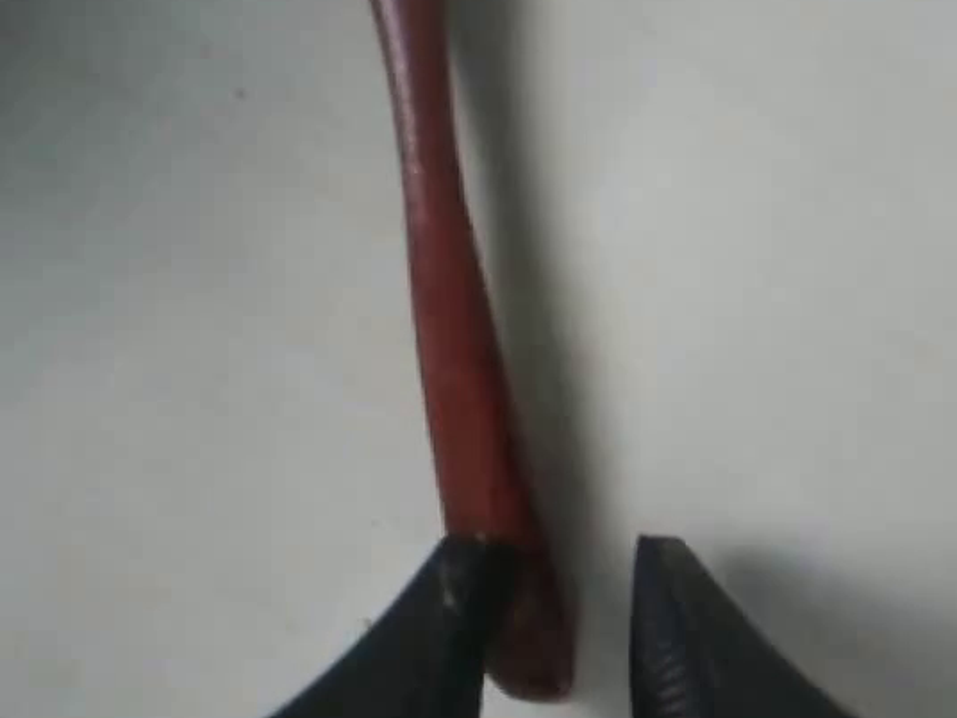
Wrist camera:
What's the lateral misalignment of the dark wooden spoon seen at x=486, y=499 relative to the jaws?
Close to 10 millimeters left.
